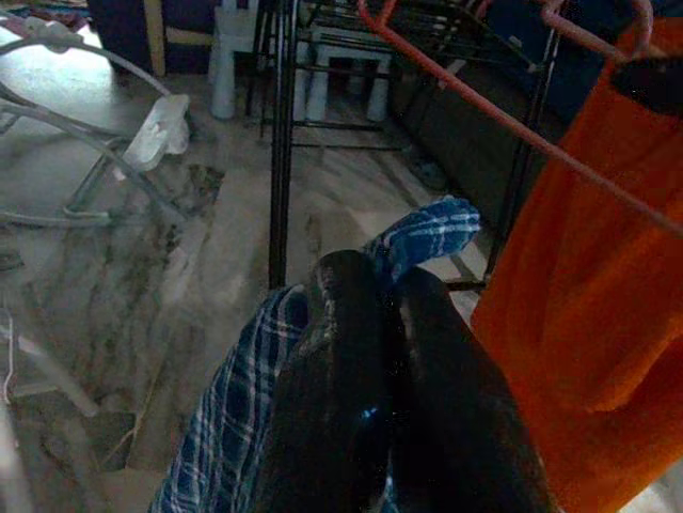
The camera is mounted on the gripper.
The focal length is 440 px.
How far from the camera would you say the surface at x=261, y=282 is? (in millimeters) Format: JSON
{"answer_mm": 974}
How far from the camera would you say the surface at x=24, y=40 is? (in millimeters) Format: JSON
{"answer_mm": 1006}
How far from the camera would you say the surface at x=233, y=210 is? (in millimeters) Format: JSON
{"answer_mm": 1118}
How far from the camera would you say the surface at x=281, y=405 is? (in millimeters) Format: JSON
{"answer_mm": 62}
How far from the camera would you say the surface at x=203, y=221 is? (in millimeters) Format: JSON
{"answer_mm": 1060}
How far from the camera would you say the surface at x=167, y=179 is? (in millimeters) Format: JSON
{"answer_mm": 1135}
